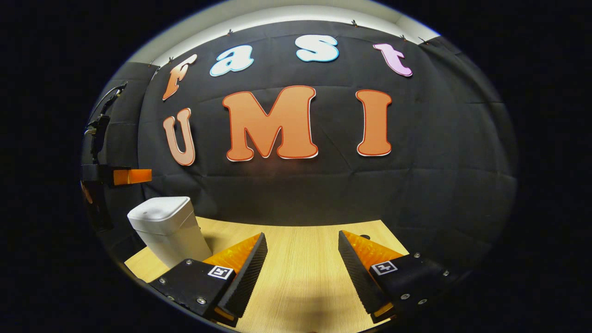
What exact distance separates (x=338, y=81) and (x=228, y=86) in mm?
435

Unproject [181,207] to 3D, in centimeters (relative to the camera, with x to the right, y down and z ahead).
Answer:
(-32.1, 11.5, 30.9)

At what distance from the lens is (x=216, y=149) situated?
0.546 meters

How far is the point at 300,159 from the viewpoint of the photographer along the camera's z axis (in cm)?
53.3

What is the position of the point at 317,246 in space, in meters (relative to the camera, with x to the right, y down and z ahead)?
(0.081, 0.329, 0.494)

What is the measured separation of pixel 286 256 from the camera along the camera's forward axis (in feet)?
1.460

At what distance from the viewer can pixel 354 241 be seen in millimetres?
113

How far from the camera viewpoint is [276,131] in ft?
1.650

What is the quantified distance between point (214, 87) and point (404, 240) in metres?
1.290

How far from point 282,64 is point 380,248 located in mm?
655

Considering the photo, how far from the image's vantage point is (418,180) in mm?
505

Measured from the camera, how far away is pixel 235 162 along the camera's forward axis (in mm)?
555

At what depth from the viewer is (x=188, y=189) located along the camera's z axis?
0.621 m

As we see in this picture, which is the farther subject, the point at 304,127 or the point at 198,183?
the point at 198,183

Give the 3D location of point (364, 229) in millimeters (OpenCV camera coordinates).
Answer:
(308, 296, 567)

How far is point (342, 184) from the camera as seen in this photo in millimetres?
556

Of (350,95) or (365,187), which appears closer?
(350,95)

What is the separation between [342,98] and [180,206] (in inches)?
25.99

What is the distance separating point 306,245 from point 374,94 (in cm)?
71.8

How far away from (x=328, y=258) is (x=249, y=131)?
59.1cm
